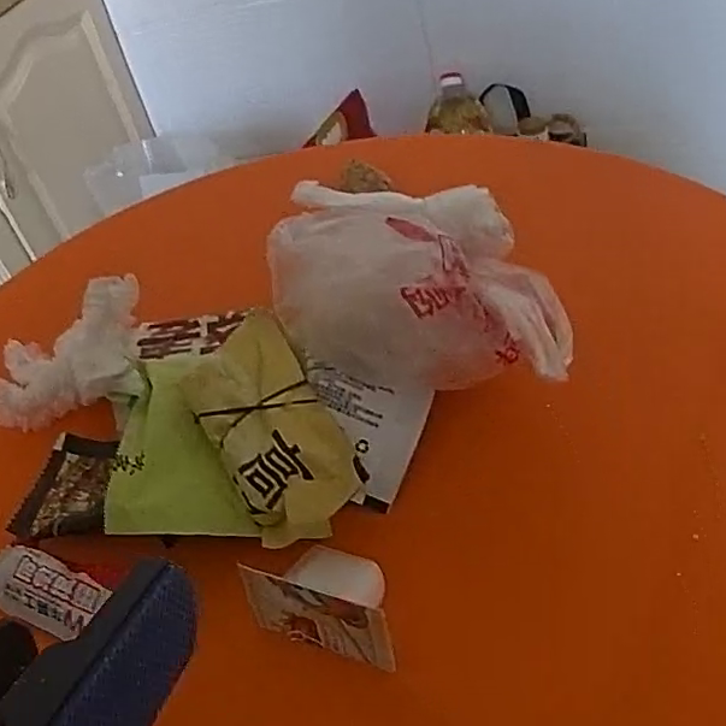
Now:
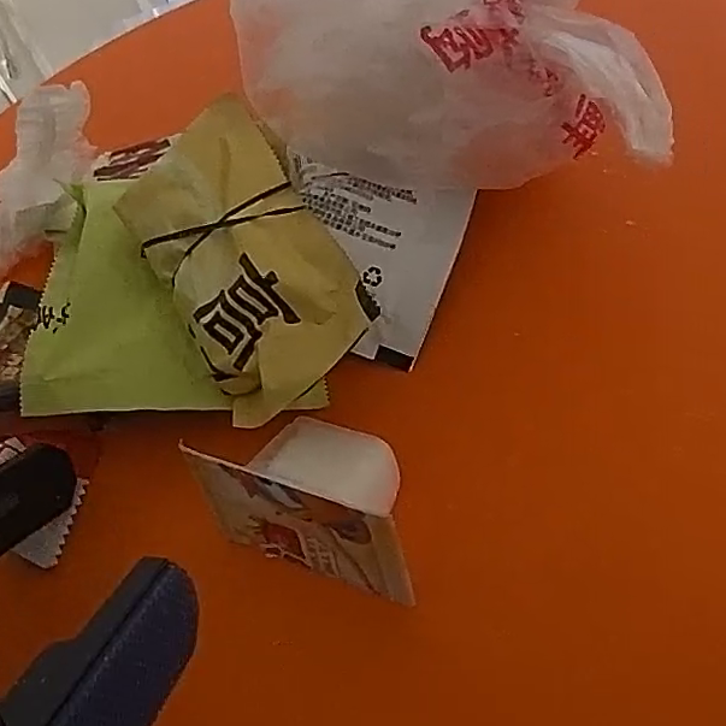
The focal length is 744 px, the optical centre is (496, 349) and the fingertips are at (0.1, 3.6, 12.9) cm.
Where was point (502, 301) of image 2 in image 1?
[454, 465]
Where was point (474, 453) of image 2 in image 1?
[435, 570]
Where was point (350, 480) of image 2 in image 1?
[353, 586]
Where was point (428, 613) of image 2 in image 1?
[407, 677]
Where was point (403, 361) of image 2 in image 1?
[383, 506]
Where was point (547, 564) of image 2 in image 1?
[484, 644]
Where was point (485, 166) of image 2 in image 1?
[441, 375]
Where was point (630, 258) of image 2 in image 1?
[546, 437]
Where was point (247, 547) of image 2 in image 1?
[277, 633]
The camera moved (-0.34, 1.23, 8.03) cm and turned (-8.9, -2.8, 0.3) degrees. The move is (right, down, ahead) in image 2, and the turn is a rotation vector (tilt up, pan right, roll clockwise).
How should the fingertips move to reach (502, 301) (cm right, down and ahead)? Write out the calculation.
In image 1: (454, 465)
Lens distortion: small
With the camera's turn undone = (454, 465) rotated by (8.9, 2.8, -0.3) degrees = (491, 349)
Shift in y = 349 - 301 = 48 px
Pixels from centre = 349 - 349 = 0 px
Depth = (focal length × move down - pixels from centre × move ahead) / shift = (744 × 1.23 - 0 × 8.03) / 48 = (915.12 - 0) / 48 = 915.12 / 48 = 19.1 cm
Right of the camera = (x - centre x) × depth / focal length = (502 - 496) × 19.1 / 744 = 0.2 cm
Down from the camera = (y - centre y) × depth / focal length = (301 - 349) × 19.1 / 744 = -1.2 cm
Offset = (right, down, depth) - fingertips = (0.2, -1.2, 19.1) - (0.1, 3.6, 12.9) = (0.1, -4.8, 6.2) cm
Would closing now pinch that exact spot? no
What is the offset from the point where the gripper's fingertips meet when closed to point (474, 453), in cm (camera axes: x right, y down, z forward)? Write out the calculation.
In image 1: (435, 570)
Lens distortion: small
With the camera's turn undone = (435, 570) rotated by (8.9, 2.8, -0.3) degrees = (474, 449)
Shift in y = 449 - 453 = -4 px, too small to triangulate
Depth by eye ≈ 16.6 cm
Right of the camera = (x - centre x) × depth / focal length = (474 - 496) × 16.6 / 744 = -0.5 cm
Down from the camera = (y - centre y) × depth / focal length = (453 - 349) × 16.6 / 744 = 2.3 cm
Offset = (right, down, depth) - fingertips = (-0.5, 2.3, 16.6) - (0.1, 3.6, 12.9) = (-0.6, -1.3, 3.7) cm
Would closing now pinch that exact spot? no
